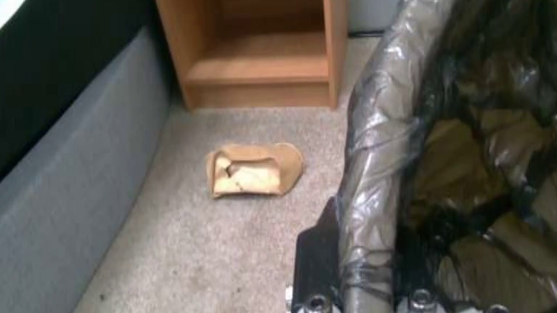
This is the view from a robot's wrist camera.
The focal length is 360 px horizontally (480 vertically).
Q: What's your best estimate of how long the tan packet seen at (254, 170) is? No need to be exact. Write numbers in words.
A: eight inches
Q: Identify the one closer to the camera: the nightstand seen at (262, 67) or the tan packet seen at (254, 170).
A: the tan packet
